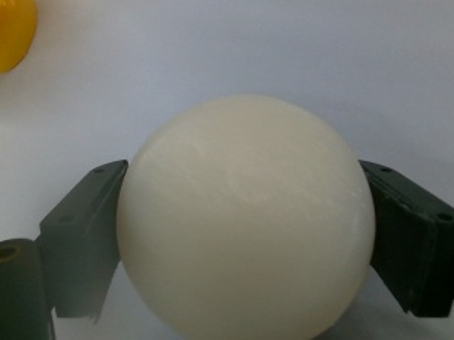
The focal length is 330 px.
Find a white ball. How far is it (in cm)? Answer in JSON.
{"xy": [247, 227], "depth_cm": 6.5}
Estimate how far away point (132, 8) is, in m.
0.159
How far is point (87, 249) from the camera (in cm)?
6.5
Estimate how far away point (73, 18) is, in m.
0.164
